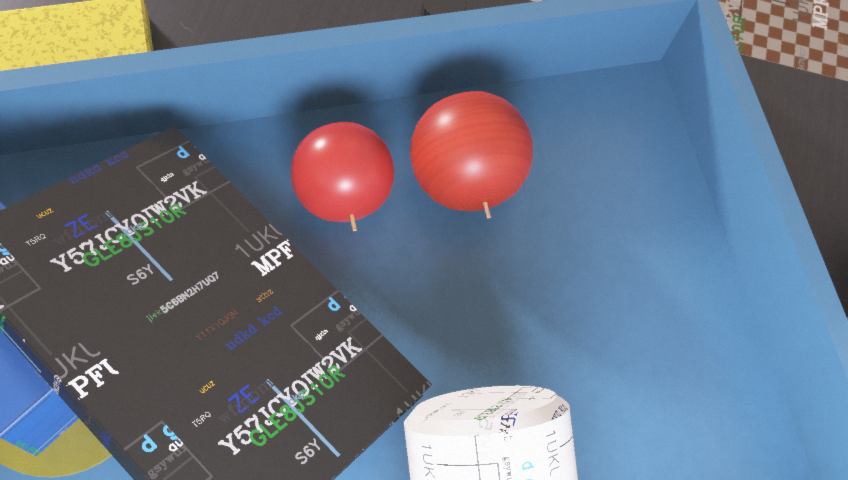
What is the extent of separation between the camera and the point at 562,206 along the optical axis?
0.608 meters

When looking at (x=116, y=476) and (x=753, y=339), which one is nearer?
(x=116, y=476)

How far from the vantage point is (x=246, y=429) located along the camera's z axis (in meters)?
0.456

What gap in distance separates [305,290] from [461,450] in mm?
148

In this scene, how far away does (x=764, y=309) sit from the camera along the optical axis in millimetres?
577

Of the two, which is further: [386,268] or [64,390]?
[386,268]

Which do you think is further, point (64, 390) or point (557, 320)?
point (557, 320)

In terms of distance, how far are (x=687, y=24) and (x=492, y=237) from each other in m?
0.198

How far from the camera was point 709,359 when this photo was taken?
0.576m

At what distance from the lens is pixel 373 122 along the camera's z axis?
0.618 m

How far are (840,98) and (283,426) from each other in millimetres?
475

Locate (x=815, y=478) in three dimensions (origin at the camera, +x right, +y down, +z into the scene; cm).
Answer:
(24.0, 14.6, 55.2)

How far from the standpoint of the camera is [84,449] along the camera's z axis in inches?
20.31

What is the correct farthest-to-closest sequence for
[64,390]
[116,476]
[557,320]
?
[557,320]
[116,476]
[64,390]

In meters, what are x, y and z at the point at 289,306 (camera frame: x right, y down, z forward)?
(-0.076, 0.037, 0.506)

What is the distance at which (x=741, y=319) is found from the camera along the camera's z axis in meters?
0.588

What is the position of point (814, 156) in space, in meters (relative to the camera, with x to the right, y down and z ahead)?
(0.279, -0.060, 0.645)

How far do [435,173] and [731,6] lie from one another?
1539 millimetres

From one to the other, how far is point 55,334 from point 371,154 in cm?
20.4

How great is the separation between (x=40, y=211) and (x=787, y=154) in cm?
49.4

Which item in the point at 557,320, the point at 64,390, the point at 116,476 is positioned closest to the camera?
the point at 64,390

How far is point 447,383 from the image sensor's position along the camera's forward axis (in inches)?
21.82

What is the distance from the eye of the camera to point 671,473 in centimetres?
54.6
